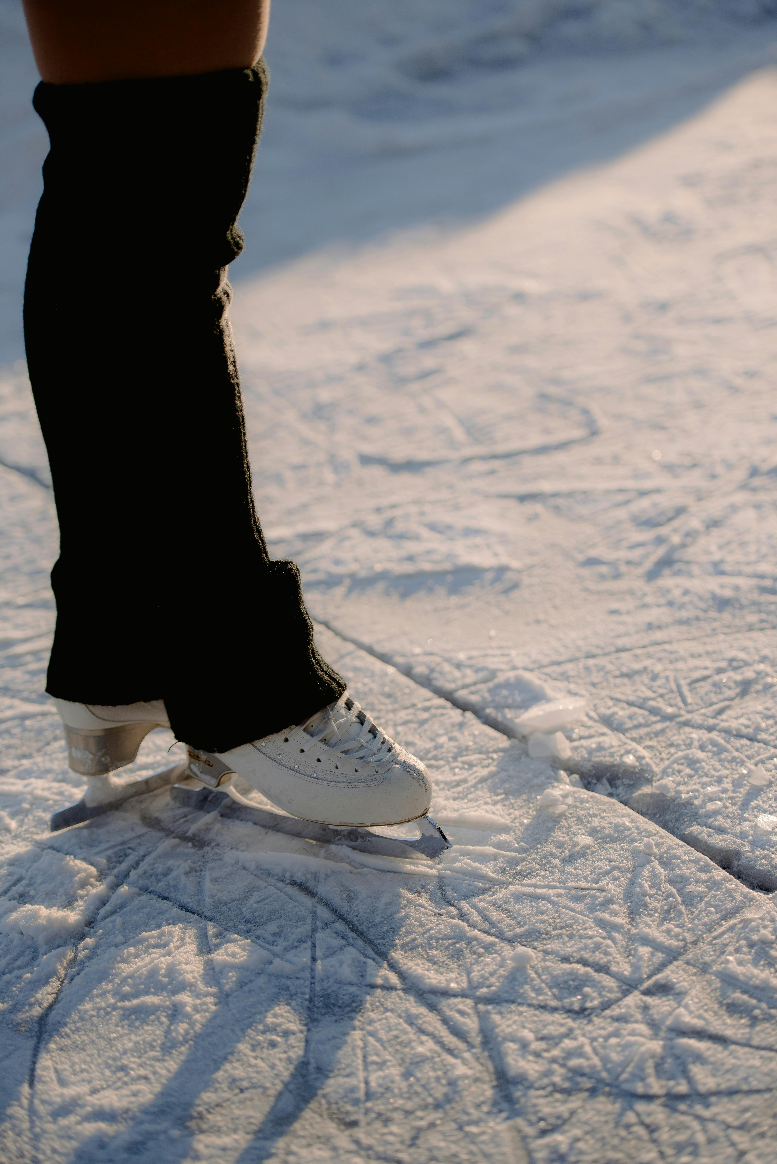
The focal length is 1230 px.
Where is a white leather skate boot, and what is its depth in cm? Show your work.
Location: (328, 771)
Edges: (188, 754), (430, 782)
Span in pixels = √((430 - 188)² + (782 - 754)²) = 244 px
Real span ≈ 16.0 cm
Depth = focal length · real span / span in pixels = 1230 · 16.0 / 244 = 80.7 cm
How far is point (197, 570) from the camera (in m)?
0.752
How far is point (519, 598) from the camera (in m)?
1.123
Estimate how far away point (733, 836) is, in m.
0.811
